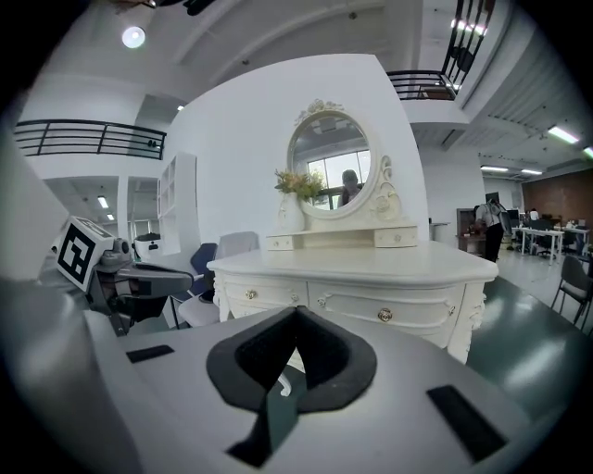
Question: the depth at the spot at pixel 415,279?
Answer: 217 mm

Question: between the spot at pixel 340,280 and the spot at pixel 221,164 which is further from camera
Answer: The spot at pixel 221,164

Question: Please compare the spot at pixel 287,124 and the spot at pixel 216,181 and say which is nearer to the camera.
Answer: The spot at pixel 287,124

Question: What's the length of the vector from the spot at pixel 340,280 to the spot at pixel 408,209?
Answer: 511 mm

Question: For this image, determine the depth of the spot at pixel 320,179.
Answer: 712 mm

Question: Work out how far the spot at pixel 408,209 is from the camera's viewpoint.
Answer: 525 mm

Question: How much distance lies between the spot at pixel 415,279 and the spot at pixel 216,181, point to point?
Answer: 1486 mm

